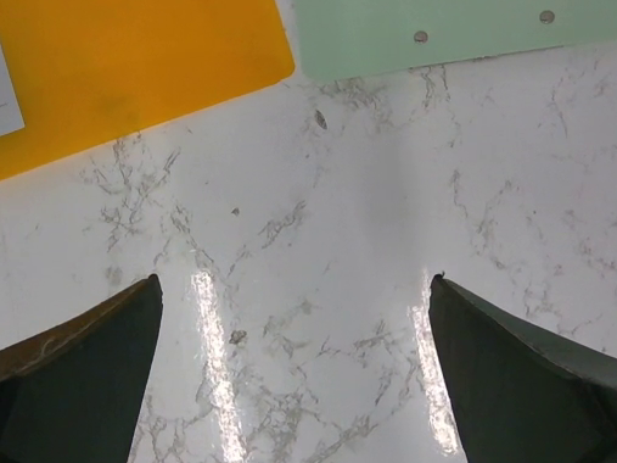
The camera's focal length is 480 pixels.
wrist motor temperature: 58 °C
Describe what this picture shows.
Two dark gripper fingers over a white marbled surface with glare streaks, with a flat orange item and a pale green item with small round spots along the top edge.
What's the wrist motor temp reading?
58 °C
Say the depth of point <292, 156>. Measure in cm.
Maybe 30.7 cm.
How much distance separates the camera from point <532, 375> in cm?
Its depth is about 8.5 cm.
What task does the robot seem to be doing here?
No clear task is visible; the open gripper is just over a mostly bare surface with nothing held.
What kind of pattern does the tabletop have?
It's white with grey marble-like veining and a few darker specks.
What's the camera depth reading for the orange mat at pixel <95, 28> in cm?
The depth is 31.6 cm.
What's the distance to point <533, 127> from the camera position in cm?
28.9 cm, roughly.
